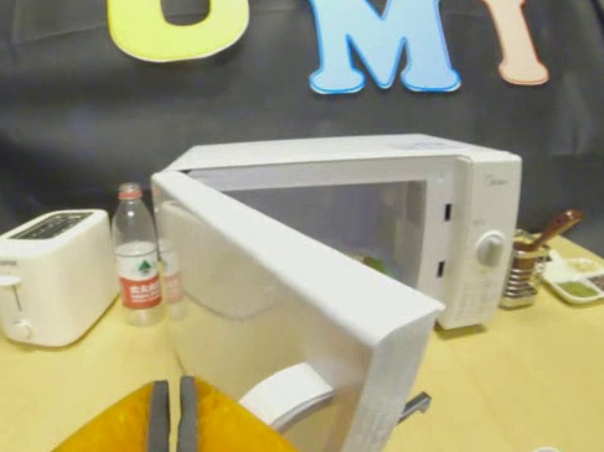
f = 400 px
From the viewpoint of this photo, the spot at (220, 36) is 0.71 meters away.
As far as I can tell, the spot at (377, 178) is 0.45 meters from the camera.
Looking through the camera, the spot at (403, 175) is about 0.45 meters away.
The range from the camera to the spot at (453, 126) is 0.86 meters.
The picture puts the spot at (325, 128) at a depth of 0.81 meters.
The spot at (114, 197) appears at a camera distance of 0.75 meters.
The depth at the spot at (151, 300) is 0.56 meters.
